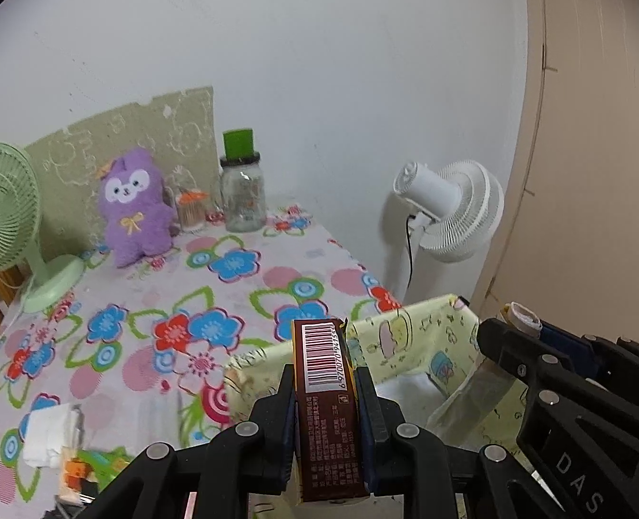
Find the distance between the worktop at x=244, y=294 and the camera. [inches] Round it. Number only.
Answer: 15
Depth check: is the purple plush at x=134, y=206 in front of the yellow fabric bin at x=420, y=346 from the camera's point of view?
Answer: no
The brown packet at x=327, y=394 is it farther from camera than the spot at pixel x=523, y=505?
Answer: yes
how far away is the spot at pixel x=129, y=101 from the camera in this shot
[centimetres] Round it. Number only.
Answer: 43
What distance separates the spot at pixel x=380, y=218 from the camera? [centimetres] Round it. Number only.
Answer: 86
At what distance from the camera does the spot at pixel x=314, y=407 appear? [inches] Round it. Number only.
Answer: 4
